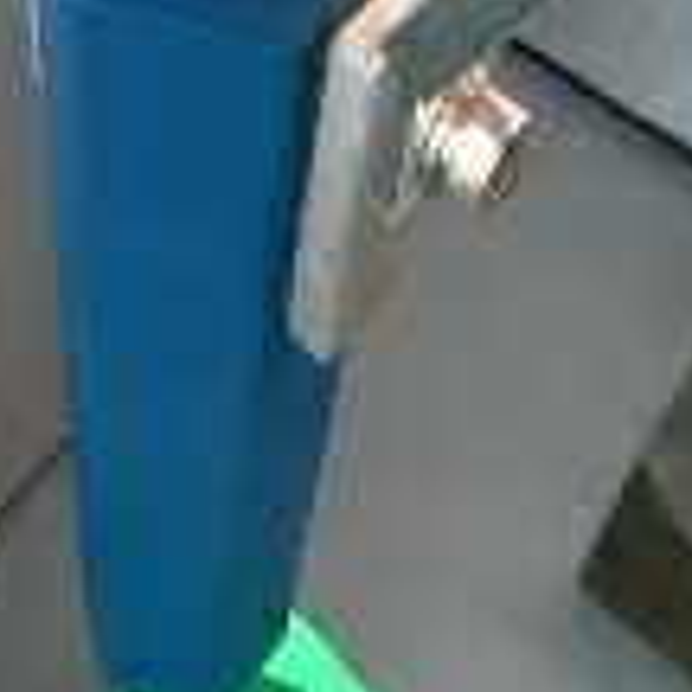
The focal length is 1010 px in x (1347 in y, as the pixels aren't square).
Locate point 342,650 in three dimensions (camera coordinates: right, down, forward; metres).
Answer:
(-0.002, 0.099, 0.443)

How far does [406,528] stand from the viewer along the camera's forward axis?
0.48m

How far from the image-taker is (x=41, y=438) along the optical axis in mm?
457

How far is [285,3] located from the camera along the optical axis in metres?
0.11

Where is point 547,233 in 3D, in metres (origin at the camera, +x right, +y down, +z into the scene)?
(0.107, -0.046, 0.581)

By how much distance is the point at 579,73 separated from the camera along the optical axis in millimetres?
630

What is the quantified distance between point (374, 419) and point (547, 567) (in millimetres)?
93

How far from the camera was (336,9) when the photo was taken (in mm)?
110

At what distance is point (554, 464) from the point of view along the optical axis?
50.6 centimetres

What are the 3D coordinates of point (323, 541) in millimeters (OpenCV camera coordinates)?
(-11, 67, 467)

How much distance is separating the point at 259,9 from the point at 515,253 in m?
0.47

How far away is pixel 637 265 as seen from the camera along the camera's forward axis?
577mm

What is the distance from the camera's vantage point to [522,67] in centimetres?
64.9

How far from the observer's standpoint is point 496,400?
0.52 meters
